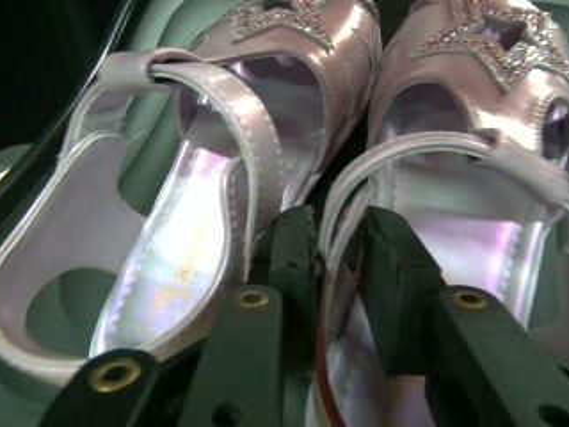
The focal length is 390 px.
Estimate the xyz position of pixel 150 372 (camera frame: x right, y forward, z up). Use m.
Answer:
(-0.019, 0.057, -0.023)

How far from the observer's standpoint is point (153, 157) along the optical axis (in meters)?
0.190

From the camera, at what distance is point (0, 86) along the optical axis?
64.44 inches

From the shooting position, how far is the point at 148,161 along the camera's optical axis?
190mm

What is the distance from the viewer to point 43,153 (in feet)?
0.618

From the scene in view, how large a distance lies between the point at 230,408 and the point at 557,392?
43 mm

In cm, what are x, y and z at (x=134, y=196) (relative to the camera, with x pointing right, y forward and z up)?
(-7.0, 18.3, 0.8)

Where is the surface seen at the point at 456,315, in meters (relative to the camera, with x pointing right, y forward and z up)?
(0.029, 0.064, -0.017)

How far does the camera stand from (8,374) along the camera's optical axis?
0.468 feet

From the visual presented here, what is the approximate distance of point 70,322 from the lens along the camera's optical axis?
155mm

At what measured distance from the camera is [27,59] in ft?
5.398

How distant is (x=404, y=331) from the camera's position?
0.246 ft

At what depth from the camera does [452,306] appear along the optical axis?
0.216 ft
